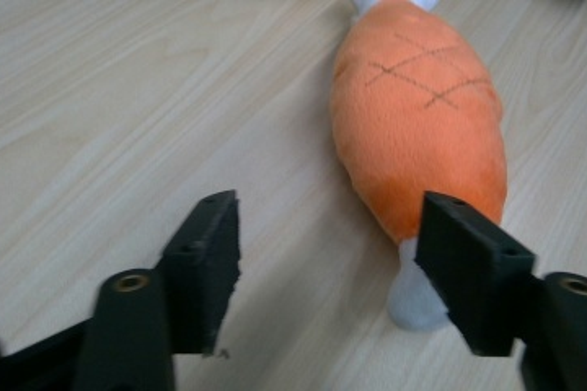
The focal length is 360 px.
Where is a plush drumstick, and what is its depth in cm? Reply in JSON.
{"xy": [416, 108], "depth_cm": 13.6}
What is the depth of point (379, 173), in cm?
13.6
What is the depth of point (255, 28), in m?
0.208
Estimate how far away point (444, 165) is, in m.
0.130
